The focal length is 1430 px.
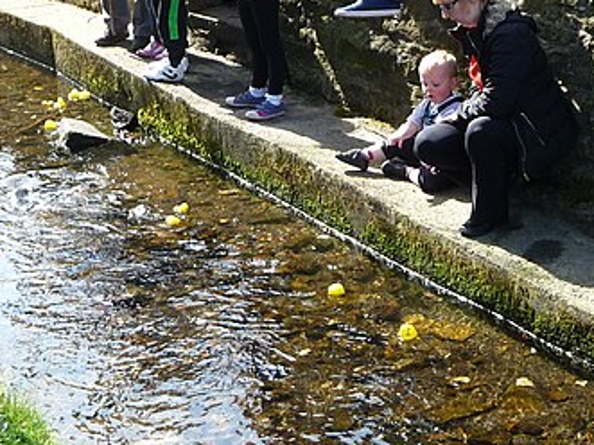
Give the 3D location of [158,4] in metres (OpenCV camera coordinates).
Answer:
(-0.97, -1.53, 10.00)

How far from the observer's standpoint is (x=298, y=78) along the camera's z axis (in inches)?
378

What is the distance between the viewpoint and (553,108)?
22.9 ft

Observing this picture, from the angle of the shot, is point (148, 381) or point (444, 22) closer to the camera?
point (148, 381)

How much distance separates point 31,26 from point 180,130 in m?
2.75

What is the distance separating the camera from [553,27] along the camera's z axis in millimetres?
7196

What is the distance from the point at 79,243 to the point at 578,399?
311 cm

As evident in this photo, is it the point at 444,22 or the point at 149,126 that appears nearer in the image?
the point at 444,22

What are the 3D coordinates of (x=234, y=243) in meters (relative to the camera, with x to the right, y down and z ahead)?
(-0.35, 0.11, 7.91)

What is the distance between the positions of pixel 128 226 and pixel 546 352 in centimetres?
275

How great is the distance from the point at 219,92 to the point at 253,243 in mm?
1929

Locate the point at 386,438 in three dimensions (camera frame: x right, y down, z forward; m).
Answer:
(0.37, 0.88, 5.85)

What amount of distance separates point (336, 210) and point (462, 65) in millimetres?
1067

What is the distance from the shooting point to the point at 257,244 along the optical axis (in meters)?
7.89

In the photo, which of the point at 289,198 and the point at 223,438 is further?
the point at 289,198

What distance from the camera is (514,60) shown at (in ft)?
22.4

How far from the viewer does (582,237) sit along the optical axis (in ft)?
23.3

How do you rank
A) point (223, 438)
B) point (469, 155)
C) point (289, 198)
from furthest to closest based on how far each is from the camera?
point (289, 198)
point (469, 155)
point (223, 438)

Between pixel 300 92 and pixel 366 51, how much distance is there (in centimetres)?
92

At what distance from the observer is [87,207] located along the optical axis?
27.9ft

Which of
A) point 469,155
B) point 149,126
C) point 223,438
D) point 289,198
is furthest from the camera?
point 149,126

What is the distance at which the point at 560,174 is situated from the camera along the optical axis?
7345mm

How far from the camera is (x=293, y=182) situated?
831cm
